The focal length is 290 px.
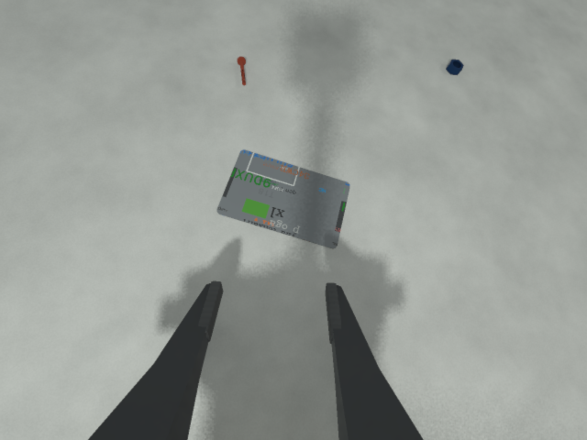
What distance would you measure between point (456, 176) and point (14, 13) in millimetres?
376

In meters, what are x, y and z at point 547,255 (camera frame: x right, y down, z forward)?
(0.196, 0.027, 0.221)

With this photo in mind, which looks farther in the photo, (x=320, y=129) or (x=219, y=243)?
(x=320, y=129)

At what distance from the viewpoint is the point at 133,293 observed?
0.169 metres

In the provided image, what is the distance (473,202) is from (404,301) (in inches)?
4.09

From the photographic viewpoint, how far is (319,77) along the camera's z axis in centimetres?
24.9

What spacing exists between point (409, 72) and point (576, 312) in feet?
0.771

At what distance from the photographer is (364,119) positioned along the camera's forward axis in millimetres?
240

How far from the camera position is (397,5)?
30.0cm

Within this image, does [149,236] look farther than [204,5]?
No

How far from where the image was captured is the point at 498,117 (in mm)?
265

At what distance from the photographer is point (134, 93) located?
0.216m

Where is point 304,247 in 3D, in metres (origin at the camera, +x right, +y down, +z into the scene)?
(0.007, 0.019, 0.194)

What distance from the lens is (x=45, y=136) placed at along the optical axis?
0.636 feet

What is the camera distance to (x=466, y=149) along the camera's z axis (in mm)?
245

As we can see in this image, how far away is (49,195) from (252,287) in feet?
0.463

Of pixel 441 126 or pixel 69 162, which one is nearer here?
pixel 69 162

